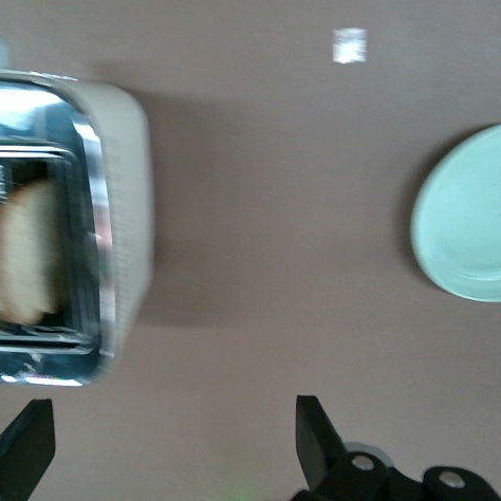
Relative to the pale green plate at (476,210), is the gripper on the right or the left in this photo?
left
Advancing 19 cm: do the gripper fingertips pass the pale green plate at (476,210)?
no
